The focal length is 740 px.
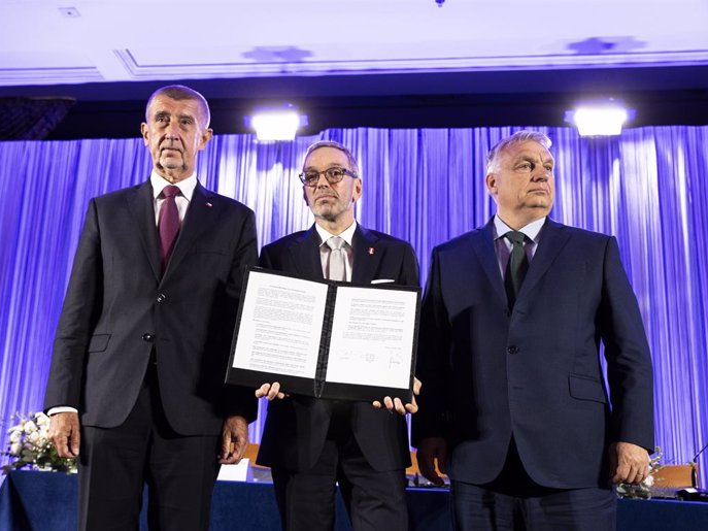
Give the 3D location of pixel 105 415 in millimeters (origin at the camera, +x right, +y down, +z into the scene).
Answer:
(-629, 378, 1878)

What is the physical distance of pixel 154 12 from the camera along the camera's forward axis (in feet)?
18.5

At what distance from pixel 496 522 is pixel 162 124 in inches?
58.2

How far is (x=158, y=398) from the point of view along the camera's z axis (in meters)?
1.93

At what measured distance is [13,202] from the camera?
21.4 feet

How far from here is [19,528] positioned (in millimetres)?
2612

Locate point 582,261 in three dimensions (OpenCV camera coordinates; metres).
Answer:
(0.67, -0.01, 2.18)

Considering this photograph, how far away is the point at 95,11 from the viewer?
5572 millimetres

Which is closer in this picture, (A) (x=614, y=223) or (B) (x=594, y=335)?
(B) (x=594, y=335)

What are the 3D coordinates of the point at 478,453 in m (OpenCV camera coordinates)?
(0.34, 0.51, 2.00)

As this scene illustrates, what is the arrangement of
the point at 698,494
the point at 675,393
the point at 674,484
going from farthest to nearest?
the point at 675,393 → the point at 674,484 → the point at 698,494

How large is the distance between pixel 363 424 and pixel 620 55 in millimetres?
4803

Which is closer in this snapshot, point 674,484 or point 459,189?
point 674,484

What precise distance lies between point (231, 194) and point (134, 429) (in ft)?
15.1

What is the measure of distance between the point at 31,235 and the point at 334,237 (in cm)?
494

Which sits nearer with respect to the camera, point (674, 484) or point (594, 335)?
point (594, 335)

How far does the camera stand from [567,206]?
6007mm

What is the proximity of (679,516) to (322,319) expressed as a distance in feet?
4.18

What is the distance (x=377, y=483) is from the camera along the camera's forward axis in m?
1.98

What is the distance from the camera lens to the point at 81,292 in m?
2.03

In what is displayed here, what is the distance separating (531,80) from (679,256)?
6.11 ft

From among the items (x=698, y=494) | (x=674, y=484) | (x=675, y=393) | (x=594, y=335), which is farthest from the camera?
(x=675, y=393)

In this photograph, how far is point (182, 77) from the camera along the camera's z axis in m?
6.36
